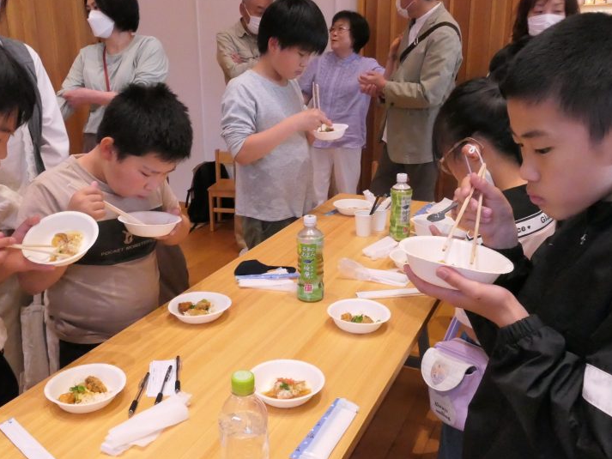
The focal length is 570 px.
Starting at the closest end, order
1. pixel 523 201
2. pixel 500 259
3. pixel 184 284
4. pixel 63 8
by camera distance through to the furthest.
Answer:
pixel 500 259, pixel 523 201, pixel 184 284, pixel 63 8

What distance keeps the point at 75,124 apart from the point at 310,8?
3.58 meters

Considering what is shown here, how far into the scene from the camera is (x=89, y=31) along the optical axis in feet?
16.6

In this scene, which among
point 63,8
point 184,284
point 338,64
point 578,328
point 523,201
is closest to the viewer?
point 578,328

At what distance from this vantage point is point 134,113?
1540 mm

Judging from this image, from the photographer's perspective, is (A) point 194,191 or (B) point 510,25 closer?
(B) point 510,25

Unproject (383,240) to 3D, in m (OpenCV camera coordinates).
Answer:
(0.29, 0.04, 2.13)

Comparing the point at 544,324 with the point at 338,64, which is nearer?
the point at 544,324

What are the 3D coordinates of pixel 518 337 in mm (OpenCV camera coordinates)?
(332, 170, 907)

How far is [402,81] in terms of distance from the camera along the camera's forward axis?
335 cm

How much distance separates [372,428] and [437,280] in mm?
1549

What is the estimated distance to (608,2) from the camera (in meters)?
7.28

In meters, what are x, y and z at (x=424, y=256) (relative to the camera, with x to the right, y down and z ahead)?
(0.28, 0.06, 1.34)

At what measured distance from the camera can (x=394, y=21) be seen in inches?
171

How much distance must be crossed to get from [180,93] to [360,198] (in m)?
3.21

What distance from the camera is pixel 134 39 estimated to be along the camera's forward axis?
3.24 meters

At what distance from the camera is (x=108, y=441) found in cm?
105

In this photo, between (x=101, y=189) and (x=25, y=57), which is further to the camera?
(x=25, y=57)

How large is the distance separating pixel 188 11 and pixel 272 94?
3288 mm

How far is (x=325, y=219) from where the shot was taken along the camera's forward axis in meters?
2.48

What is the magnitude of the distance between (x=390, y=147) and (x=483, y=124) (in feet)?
6.25

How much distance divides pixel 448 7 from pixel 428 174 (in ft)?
4.96

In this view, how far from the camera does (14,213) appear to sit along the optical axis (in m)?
1.76
